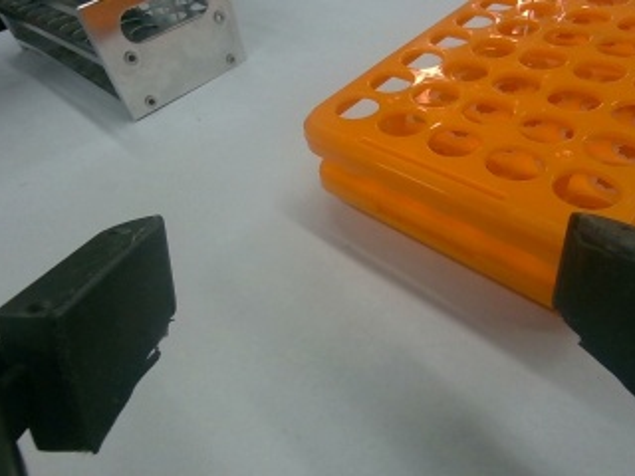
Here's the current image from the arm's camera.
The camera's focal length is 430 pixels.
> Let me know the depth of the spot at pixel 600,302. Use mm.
78 millimetres
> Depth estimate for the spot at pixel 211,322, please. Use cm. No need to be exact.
17 centimetres
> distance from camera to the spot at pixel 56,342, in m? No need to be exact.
0.06 metres
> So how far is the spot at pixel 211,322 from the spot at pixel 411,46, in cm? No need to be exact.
15 centimetres
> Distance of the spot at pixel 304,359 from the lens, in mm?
156 millimetres
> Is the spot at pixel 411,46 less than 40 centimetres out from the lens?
yep
